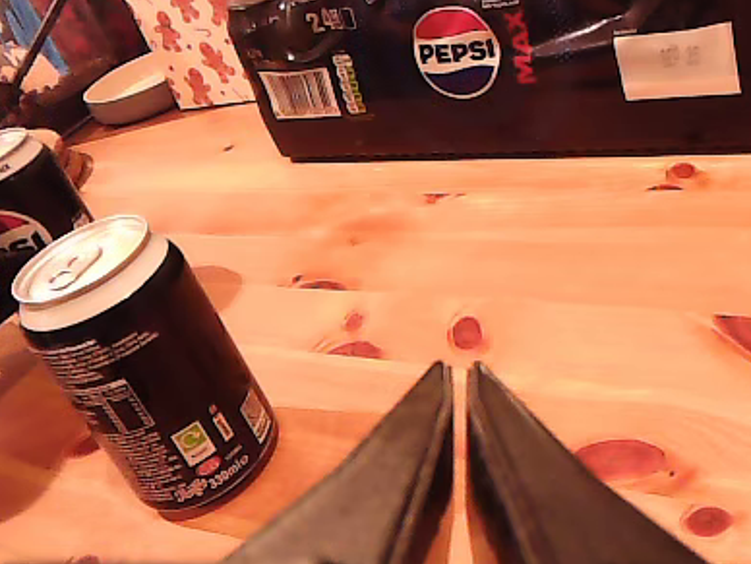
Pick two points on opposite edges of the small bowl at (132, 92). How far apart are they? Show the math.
Real span ≈ 7.7 cm
Edge pixels: (91, 110), (164, 78)
Apparent span = √((164 − 91)² + (110 − 78)²) = 80 px
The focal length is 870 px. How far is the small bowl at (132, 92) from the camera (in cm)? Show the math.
Distance from the camera = focal length × real span ÷ apparent span = 870 × 7.7 ÷ 80 = 83.7 cm
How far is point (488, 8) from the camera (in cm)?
49.1
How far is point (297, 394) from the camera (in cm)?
41.2
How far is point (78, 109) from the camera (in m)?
0.90
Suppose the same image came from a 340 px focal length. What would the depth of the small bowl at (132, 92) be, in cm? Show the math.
Distance from the camera = focal length × real span ÷ apparent span = 340 × 7.7 ÷ 80 = 32.7 cm
